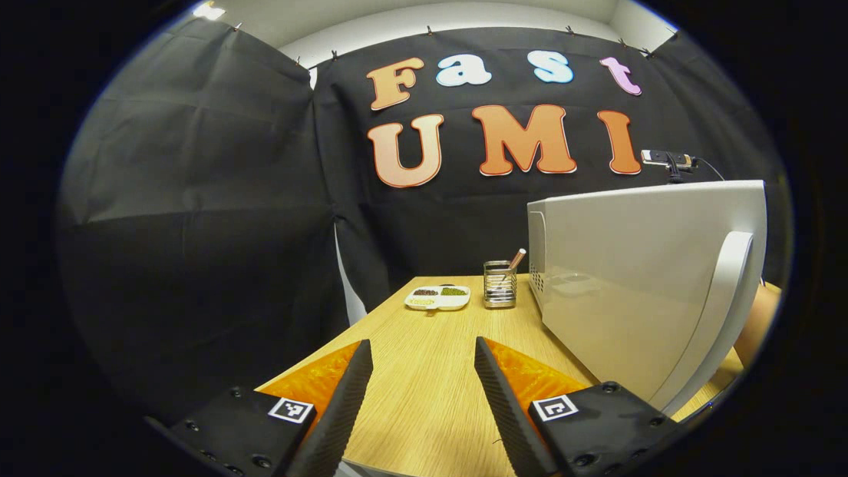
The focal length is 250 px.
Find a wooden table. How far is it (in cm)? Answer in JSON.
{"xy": [426, 419], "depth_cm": 20.8}
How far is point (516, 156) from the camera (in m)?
0.786
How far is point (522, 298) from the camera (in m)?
0.602
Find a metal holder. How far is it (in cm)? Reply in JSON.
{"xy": [499, 283], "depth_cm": 56.6}
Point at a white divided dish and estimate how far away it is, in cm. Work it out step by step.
Location: (438, 297)
Endpoints: (406, 297), (470, 297)
Apparent size = 470 − 406 = 64 px
Real size ≈ 17.0 cm
Distance from the camera = focal length × real size / apparent size = 250 × 17.0 / 64 = 66.4 cm
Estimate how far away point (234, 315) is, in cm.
53.9
